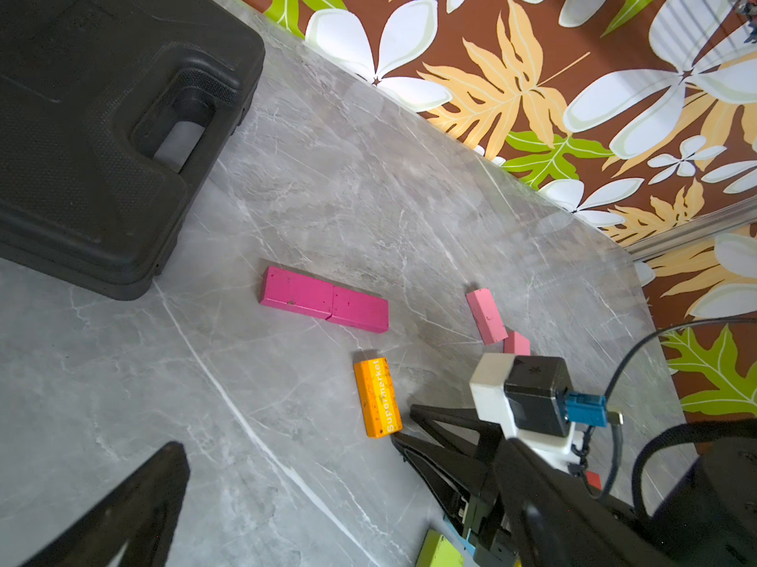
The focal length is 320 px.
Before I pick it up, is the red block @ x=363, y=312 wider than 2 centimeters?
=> Yep
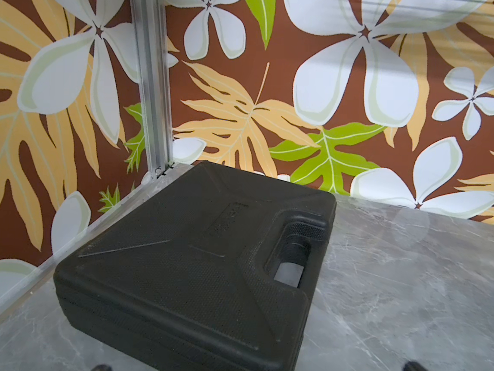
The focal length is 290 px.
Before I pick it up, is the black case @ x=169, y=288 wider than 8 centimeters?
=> Yep
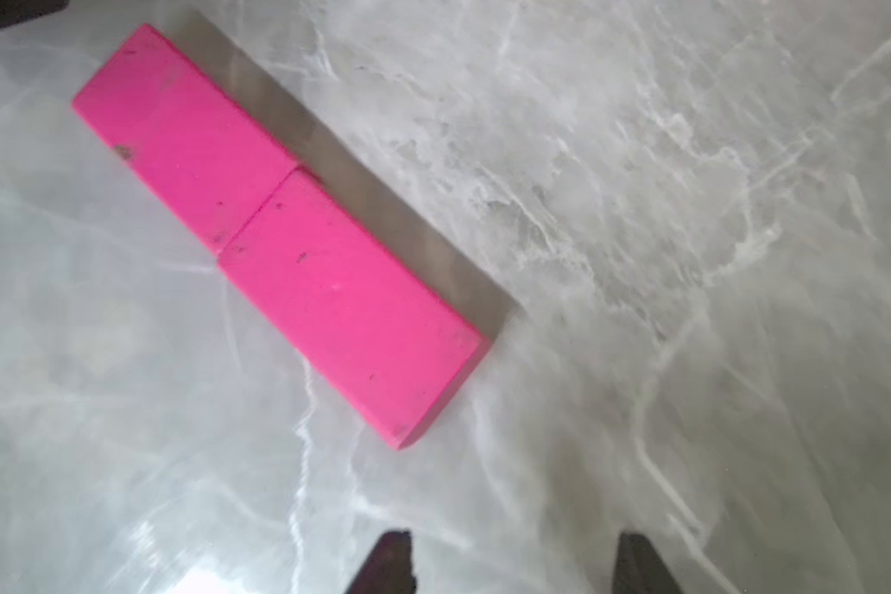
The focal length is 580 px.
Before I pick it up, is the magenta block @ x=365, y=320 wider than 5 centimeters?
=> Nope
